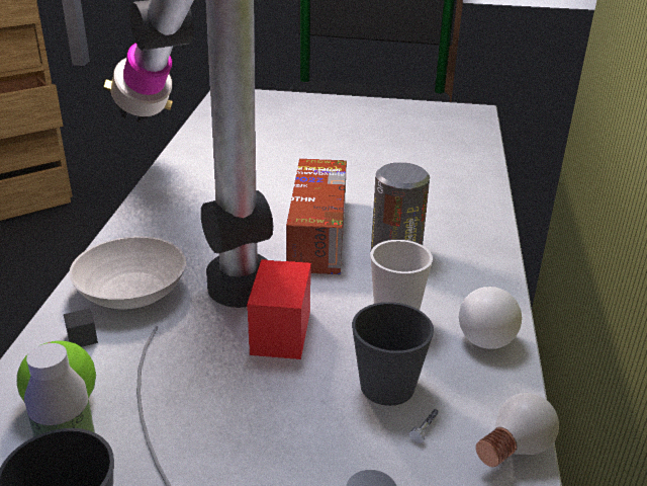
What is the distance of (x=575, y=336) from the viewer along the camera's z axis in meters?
1.25

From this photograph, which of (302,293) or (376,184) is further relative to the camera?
(376,184)

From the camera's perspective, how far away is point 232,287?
2.735ft

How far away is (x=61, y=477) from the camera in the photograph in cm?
58.8

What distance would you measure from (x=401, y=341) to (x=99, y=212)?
179.6 centimetres

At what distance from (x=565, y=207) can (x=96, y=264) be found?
915 millimetres

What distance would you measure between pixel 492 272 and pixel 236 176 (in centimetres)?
35.8

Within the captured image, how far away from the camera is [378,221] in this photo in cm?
90.2

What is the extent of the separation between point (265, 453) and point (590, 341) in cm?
67.4

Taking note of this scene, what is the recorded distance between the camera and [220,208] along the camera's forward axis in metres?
0.80

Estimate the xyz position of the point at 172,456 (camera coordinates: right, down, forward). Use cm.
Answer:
(-13.7, 19.2, 66.2)

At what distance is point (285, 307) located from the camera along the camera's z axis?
2.439 ft

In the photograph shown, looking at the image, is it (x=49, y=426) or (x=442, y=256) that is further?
(x=442, y=256)

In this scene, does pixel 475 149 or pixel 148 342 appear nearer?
pixel 148 342

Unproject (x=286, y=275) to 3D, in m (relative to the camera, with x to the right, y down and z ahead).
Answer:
(-0.040, 0.036, 0.791)

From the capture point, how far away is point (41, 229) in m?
2.25

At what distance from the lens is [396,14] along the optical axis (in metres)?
1.94
